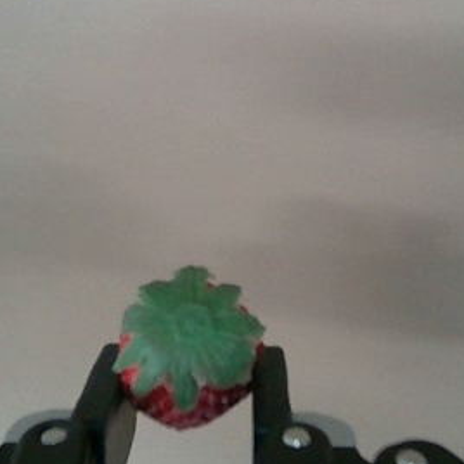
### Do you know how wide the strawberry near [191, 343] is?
roughly 29 mm

